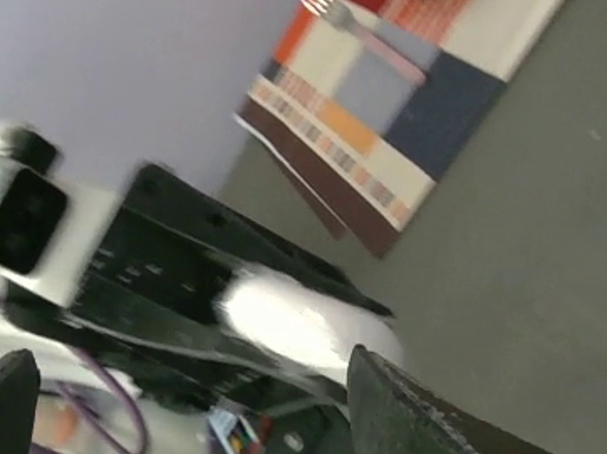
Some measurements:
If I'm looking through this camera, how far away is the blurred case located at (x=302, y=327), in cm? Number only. 21.1
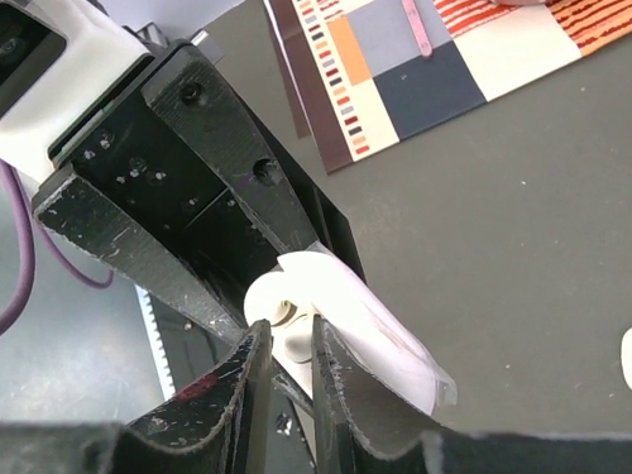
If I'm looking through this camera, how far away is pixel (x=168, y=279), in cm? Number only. 16.5
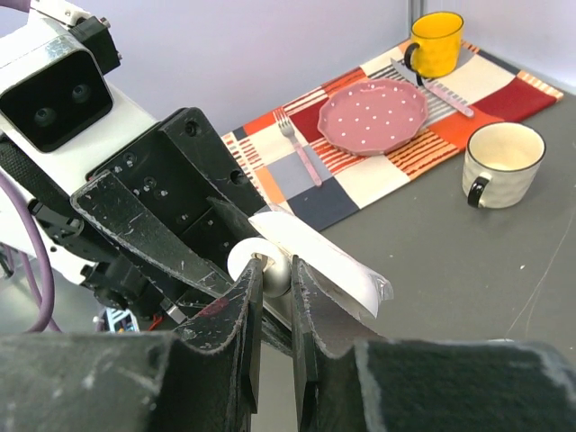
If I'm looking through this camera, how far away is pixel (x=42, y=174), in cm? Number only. 22.7
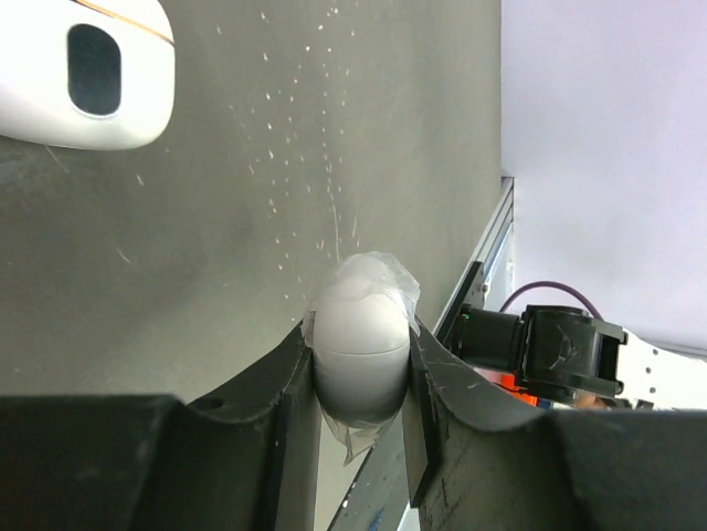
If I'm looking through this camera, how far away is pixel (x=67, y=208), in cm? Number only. 11.8
